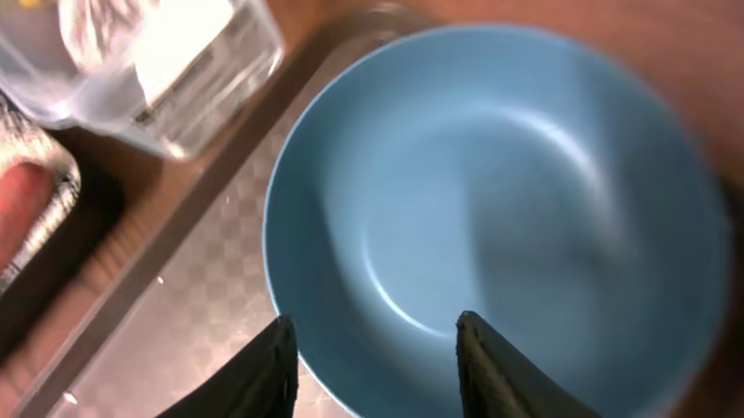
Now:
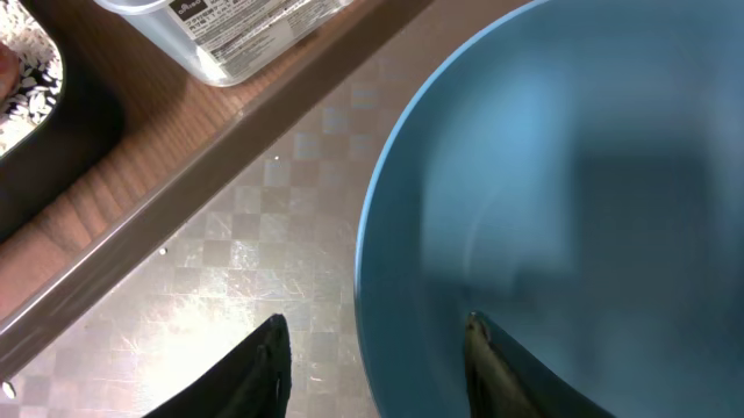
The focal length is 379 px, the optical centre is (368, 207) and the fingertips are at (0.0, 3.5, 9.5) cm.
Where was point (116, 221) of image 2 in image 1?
[127, 263]
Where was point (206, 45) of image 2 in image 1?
[164, 138]
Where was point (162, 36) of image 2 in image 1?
[136, 141]
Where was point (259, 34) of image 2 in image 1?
[199, 122]
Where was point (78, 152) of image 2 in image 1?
[96, 224]
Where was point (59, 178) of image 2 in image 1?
[85, 244]
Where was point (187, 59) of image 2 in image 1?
[157, 150]
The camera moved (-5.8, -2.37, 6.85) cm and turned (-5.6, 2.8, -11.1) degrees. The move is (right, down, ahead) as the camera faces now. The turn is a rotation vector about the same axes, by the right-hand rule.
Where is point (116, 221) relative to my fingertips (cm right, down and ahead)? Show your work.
Same point in image 1: (127, 263)
Lens distortion: small
With the camera's turn undone = (127, 263) rotated by (5.6, -2.8, 11.1) degrees = (98, 177)
Disparity in y = 177 − 221 = -44 px
Pixels from centre = 177 − 207 = -30 px
Depth = (focal length × move down − pixels from centre × move ahead) ÷ disparity = (379 × (-2.37) − (-30) × 6.85) ÷ (-44) = (-898.23 − (-205.5)) ÷ (-44) = -692.73 ÷ (-44) = 15.7 cm
Right of the camera ≈ -10.6 cm
Down from the camera ≈ 0.6 cm
From the fingertips = (right, down, depth) − fingertips = (-10.6, 0.6, 15.7) − (0.0, 3.5, 9.5) = (-10.6, -2.9, 6.2) cm
Between the fingers? no
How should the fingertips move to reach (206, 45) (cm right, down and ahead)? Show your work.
Same point in image 1: (164, 138)
Lens distortion: small
With the camera's turn undone = (164, 138) rotated by (5.6, -2.8, 11.1) degrees = (155, 54)
Disparity in x = 155 − 206 = -51 px
Pixels from centre = 155 − 368 = -213 px
Depth = (focal length × move right − pixels from centre × move ahead) ÷ disparity = (379 × (-5.8) − (-213) × 6.85) ÷ (-51) = (-2198.2 − (-1459.05)) ÷ (-51) = -739.15 ÷ (-51) = 14.5 cm
Right of the camera = (x − centre x) × depth ÷ focal length = (206 − 368) × 14.5 ÷ 379 = -6.2 cm
Down from the camera = (y − centre y) × depth ÷ focal length = (45 − 207) × 14.5 ÷ 379 = -6.2 cm
From the fingertips = (right, down, depth) − fingertips = (-6.2, -6.2, 14.5) − (0.0, 3.5, 9.5) = (-6.2, -9.7, 5.0) cm
Between the fingers? no
